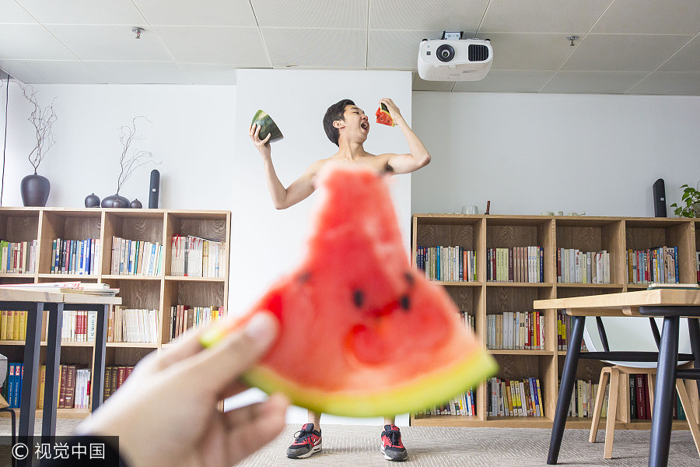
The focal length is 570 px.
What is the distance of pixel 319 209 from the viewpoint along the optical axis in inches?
13.1

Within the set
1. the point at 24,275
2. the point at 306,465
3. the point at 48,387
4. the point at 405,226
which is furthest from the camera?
the point at 24,275

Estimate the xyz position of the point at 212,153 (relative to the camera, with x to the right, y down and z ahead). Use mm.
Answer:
(-1054, -612, 4352)

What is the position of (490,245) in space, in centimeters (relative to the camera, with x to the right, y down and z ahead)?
(106, 9, 428)

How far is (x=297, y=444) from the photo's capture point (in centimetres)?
269

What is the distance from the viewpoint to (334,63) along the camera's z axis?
3.91 meters

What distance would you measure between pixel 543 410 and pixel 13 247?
3903 millimetres

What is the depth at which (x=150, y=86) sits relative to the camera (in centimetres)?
442

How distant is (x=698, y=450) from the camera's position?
8.68ft

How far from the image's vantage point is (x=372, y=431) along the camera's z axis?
137 inches

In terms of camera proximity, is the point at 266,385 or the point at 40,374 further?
the point at 40,374

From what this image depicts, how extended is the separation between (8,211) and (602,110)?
4496 mm

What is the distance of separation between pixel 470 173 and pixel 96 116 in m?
2.92

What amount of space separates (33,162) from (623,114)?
4.52m

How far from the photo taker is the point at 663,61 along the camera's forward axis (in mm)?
3855

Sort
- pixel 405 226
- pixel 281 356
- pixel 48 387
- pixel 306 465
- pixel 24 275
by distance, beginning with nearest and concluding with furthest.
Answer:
pixel 281 356 → pixel 48 387 → pixel 306 465 → pixel 405 226 → pixel 24 275

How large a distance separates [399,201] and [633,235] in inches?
75.0

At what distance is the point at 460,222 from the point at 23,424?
10.0 ft

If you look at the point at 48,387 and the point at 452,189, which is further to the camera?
the point at 452,189

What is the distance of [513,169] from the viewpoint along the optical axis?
4.38 meters

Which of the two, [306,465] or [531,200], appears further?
[531,200]

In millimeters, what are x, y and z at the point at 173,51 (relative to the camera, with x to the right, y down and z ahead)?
(-1186, -1222, 3816)

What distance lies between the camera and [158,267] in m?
3.98
